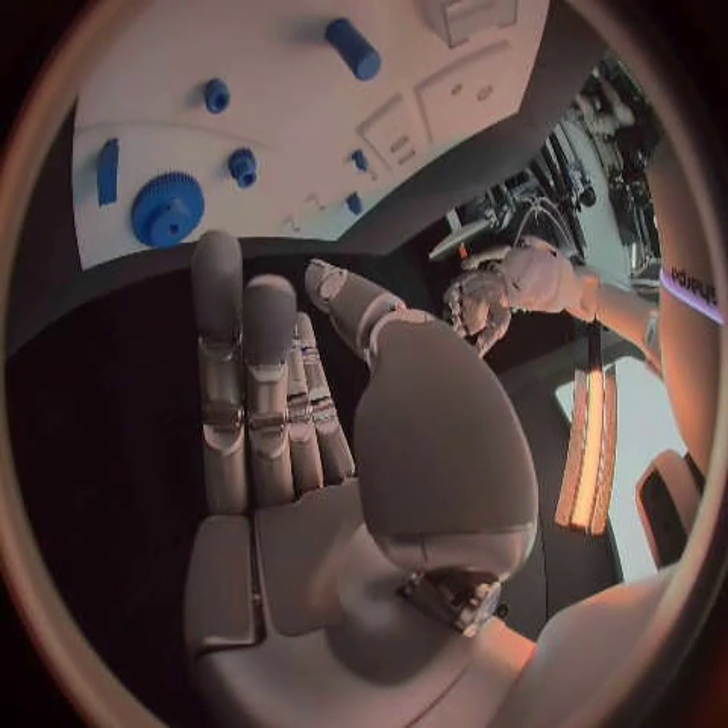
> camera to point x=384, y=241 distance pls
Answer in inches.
about 23.2 in
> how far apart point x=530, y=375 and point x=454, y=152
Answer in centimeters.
about 264.2 cm
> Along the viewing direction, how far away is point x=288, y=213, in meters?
about 0.228 m
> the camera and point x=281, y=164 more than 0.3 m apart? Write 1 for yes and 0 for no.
0
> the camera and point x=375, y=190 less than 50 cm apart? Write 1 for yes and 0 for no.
1
